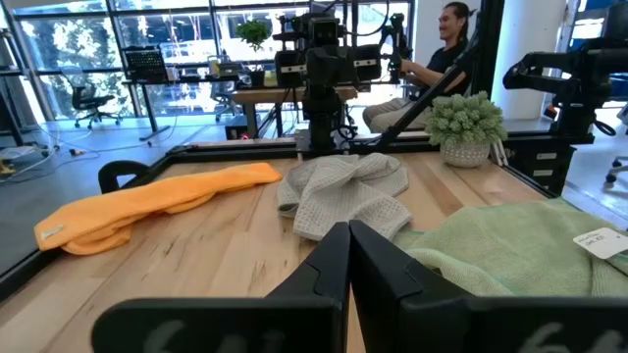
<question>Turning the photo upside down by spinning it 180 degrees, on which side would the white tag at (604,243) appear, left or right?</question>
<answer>left</answer>
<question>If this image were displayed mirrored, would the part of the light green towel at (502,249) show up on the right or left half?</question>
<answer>left</answer>
